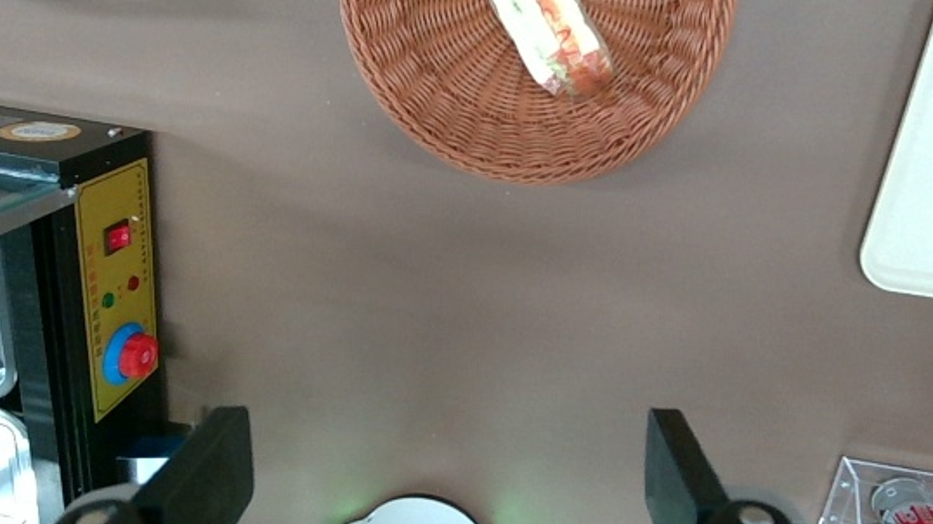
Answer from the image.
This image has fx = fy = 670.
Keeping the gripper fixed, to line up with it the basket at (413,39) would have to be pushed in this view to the right.
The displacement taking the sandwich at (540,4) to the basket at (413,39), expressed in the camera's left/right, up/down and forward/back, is 10.0 centimetres left, 0.0 centimetres down and 9.7 centimetres forward.
